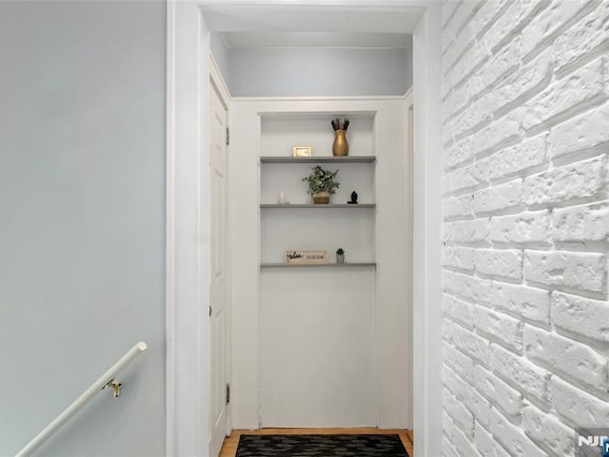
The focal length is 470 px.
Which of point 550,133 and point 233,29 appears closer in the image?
point 550,133

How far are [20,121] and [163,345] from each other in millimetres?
920

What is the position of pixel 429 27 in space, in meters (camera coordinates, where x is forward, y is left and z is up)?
(1.67, -0.45, 0.72)

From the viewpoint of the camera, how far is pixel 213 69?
2375 mm

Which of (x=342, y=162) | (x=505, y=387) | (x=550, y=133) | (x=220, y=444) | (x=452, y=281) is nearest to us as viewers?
(x=550, y=133)

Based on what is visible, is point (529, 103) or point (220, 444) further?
point (220, 444)

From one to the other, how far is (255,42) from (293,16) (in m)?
1.36

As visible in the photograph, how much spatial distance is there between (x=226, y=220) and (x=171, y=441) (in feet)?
5.03

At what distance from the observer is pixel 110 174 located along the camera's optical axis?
1.61 metres

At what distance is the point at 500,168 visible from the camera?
1.20m

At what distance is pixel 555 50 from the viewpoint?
3.09 feet

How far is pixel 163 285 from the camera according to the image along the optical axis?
5.28 feet

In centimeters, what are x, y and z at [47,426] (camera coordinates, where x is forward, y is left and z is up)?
(156, 86, -67)

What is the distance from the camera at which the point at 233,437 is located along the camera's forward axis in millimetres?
2943

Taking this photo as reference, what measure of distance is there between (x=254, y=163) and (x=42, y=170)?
5.10 ft

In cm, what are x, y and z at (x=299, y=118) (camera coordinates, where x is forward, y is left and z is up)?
(319, 3, 75)

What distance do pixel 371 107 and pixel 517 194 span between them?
81.6 inches

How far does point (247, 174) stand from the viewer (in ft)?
9.91

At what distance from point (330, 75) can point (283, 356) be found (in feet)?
6.20

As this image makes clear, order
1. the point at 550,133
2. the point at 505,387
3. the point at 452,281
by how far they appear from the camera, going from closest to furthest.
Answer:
the point at 550,133 < the point at 505,387 < the point at 452,281

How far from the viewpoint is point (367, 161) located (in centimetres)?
317

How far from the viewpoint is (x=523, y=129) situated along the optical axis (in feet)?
3.52

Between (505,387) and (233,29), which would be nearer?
(505,387)
